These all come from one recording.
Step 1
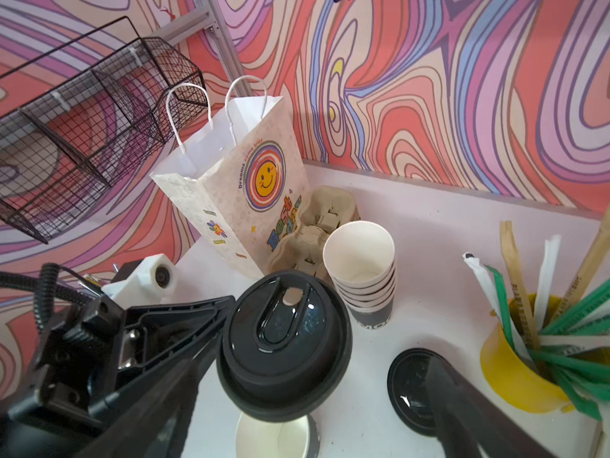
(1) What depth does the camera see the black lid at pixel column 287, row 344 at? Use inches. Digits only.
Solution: 6.0
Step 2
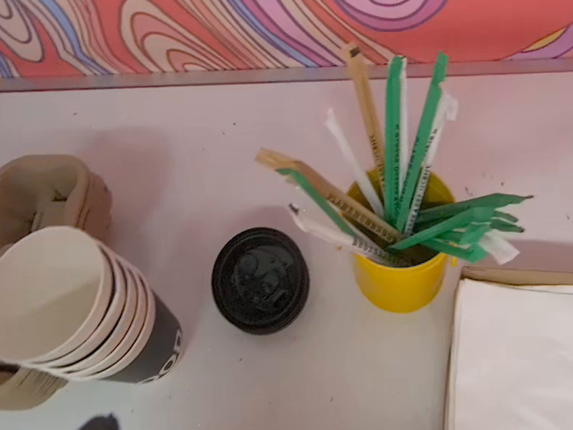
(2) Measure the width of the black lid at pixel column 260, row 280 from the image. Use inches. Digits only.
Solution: 3.7
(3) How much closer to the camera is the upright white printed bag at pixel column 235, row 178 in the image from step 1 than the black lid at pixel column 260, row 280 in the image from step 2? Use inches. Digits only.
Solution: 3.8
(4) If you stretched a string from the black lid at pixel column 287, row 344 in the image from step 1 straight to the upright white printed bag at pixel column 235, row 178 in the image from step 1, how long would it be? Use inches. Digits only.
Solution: 11.4
